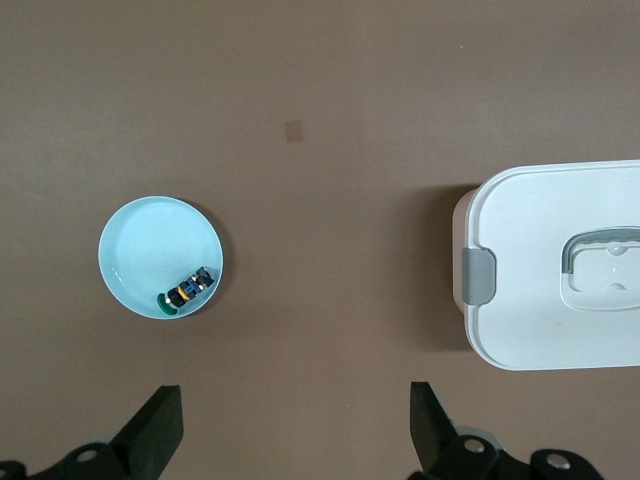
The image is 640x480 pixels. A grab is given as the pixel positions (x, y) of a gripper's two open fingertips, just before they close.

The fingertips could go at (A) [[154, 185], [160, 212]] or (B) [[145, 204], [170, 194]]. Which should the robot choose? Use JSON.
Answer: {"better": "A", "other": "too_narrow"}

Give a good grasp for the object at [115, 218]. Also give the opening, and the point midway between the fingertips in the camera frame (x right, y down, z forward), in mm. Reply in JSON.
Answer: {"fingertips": [[173, 280], [191, 318]], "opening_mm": 65, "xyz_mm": [-213, 83, 587]}

